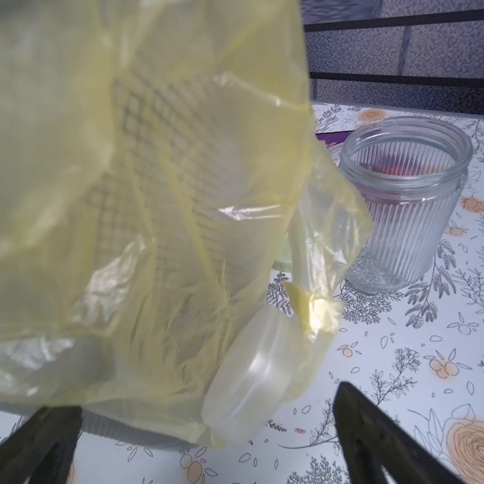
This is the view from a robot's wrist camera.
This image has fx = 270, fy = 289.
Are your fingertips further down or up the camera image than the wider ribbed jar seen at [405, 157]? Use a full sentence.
In the camera image, the fingertips appear further down.

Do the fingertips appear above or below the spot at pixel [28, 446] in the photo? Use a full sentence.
In the photo, the fingertips are above the spot at pixel [28, 446].

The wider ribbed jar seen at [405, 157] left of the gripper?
no

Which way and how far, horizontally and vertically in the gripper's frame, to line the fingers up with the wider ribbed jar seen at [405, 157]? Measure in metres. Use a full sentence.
Move the gripper 0.157 metres to the right and 0.047 metres up.

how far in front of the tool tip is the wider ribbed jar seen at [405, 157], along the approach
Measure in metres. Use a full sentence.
The approach-axis offset between the TCP and the wider ribbed jar seen at [405, 157] is 0.154 metres.

